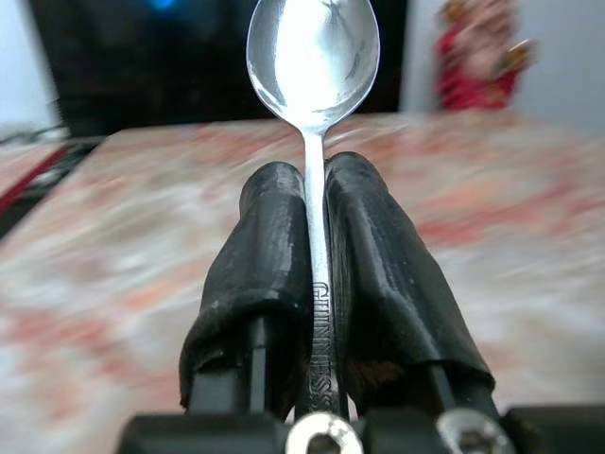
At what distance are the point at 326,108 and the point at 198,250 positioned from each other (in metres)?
0.257

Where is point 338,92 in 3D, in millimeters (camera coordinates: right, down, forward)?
(12, -39, 116)

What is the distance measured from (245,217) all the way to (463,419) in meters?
0.054

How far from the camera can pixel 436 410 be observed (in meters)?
0.064

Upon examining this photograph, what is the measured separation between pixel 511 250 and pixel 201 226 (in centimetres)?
28.9

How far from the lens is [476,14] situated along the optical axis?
1.270 m

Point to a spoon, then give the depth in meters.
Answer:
[314, 57], 0.117 meters

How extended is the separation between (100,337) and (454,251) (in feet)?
0.911

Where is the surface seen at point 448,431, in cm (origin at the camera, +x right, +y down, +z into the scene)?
(2.4, 3.4, 6.1)

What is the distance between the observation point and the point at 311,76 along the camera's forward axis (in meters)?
0.117

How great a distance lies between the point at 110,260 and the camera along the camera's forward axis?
0.336 meters

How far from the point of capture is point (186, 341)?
2.88 inches

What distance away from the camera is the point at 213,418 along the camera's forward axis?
59 mm

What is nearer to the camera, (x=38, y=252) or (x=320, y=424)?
(x=320, y=424)

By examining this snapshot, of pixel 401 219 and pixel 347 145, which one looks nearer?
pixel 401 219

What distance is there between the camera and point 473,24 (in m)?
1.269

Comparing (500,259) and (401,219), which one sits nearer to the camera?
(401,219)

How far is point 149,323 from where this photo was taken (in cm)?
25.5
